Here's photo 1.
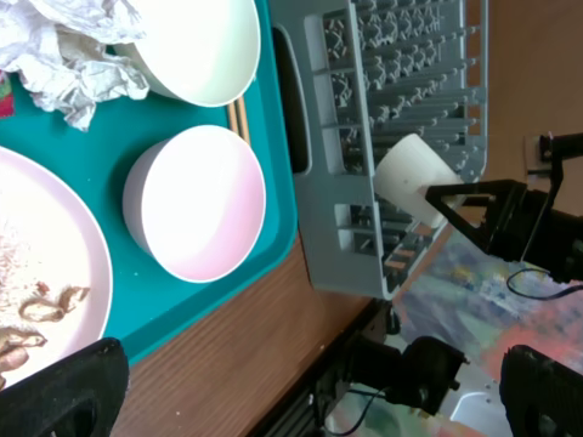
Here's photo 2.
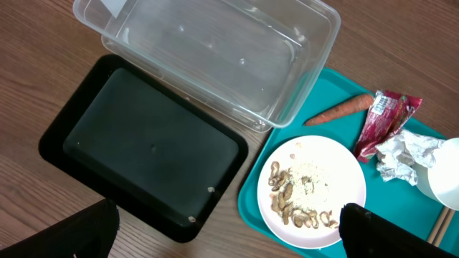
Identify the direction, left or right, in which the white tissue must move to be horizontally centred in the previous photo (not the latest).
right
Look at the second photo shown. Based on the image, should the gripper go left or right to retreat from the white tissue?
left
